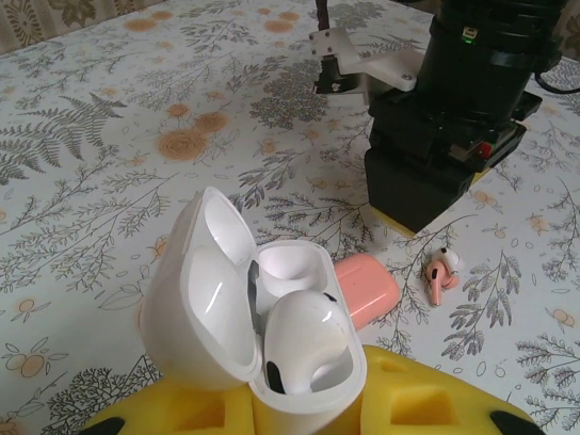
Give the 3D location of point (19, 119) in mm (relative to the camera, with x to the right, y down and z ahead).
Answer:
(-253, -91, 390)

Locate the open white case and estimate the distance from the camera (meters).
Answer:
[205,301], 0.067 meters

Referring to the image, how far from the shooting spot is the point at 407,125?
0.217 m

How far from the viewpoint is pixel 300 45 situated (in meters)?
0.531

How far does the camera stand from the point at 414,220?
0.822 ft

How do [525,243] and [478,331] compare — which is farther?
[525,243]

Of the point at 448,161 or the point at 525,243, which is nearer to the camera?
the point at 448,161

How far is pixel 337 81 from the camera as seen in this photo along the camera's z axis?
0.267 m

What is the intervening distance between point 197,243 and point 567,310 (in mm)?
295

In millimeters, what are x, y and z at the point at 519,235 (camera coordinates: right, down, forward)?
(182, 14, 324)

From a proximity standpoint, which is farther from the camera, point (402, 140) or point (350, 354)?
point (402, 140)

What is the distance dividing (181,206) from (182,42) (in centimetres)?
29.0

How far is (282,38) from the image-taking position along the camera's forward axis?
21.29 inches

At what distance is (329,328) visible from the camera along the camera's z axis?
0.239 feet

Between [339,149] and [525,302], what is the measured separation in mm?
198

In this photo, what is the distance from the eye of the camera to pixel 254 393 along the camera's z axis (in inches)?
2.73

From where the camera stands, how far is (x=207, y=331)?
6.5cm
